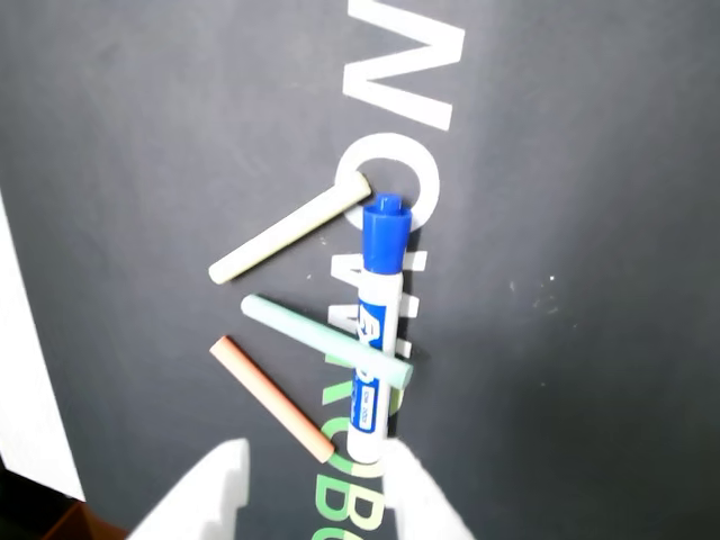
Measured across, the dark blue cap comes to 16 millimetres.
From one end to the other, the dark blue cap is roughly 29 millimetres.
